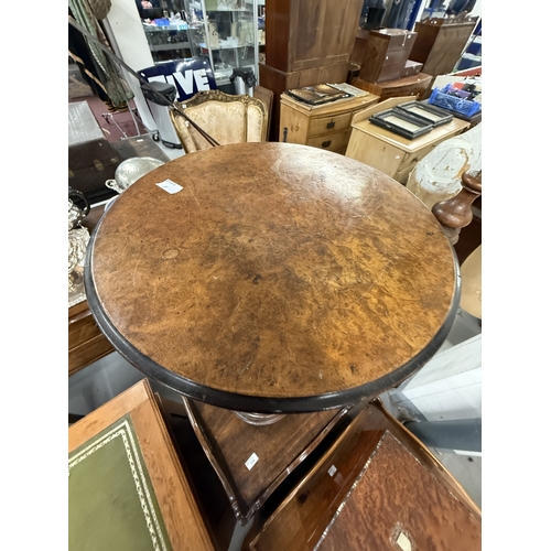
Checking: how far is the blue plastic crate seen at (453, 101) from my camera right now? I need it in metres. The camera is 2.232 metres from the blue plastic crate seen at (453, 101).
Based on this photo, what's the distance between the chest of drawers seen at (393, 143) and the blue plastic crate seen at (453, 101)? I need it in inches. Approximately 29.8 inches.
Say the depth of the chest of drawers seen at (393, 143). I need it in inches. Roughly 75.4 inches from the viewpoint.
